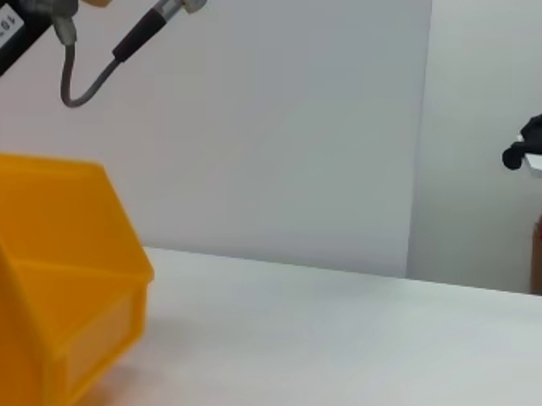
### Tell me the distance from the viewpoint to the bin at x=7, y=320. Tell me briefly.
Looks like 0.43 m.

### Tell me the distance from the viewpoint to the surface at x=522, y=241. Tell me briefly.
Looks like 2.80 m.

### Tell me the distance from the viewpoint to the surface at x=528, y=105. Tell me briefly.
Looks like 2.72 m.

